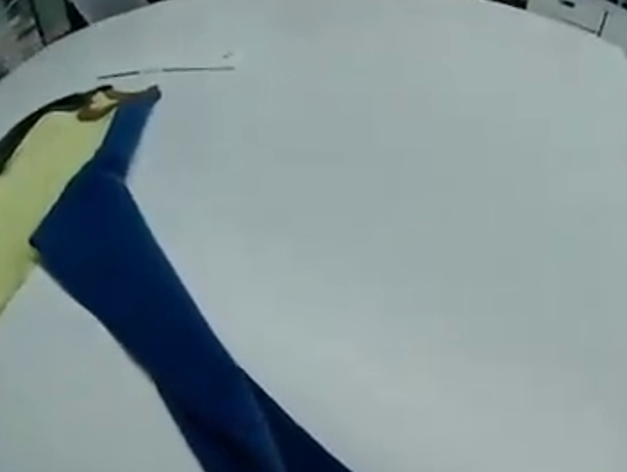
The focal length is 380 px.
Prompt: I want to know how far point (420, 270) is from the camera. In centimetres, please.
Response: 17.2

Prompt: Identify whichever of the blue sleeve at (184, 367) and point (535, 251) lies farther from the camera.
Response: point (535, 251)

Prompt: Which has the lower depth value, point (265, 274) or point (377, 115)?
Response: point (265, 274)

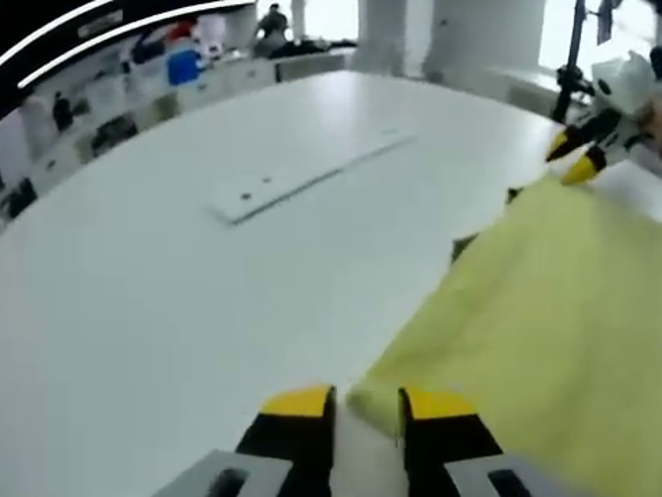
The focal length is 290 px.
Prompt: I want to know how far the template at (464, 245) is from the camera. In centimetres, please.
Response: 19.5

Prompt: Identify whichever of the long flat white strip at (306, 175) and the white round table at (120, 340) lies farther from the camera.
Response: long flat white strip

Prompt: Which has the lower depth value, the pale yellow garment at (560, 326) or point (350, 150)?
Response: pale yellow garment at (560, 326)

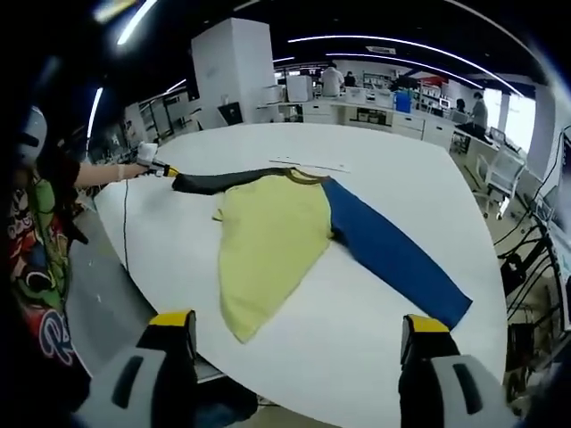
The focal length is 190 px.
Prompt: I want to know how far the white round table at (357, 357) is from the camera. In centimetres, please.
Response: 19.4

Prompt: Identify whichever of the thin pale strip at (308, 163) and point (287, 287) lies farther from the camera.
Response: thin pale strip at (308, 163)

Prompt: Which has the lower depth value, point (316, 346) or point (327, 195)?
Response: point (316, 346)

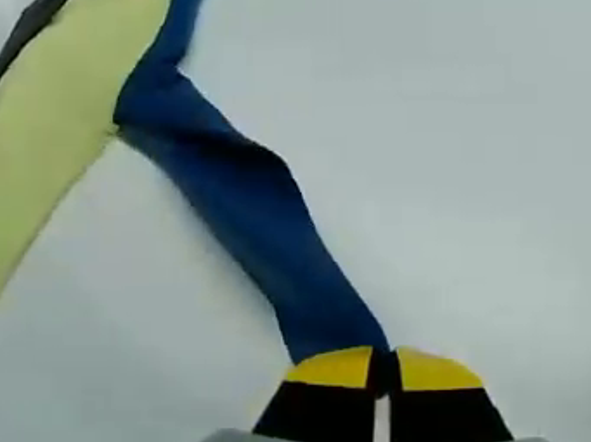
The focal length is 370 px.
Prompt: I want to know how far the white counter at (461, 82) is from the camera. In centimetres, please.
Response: 24.7

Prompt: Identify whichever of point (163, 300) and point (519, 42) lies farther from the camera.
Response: point (519, 42)

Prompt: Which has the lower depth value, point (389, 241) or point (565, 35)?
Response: point (389, 241)

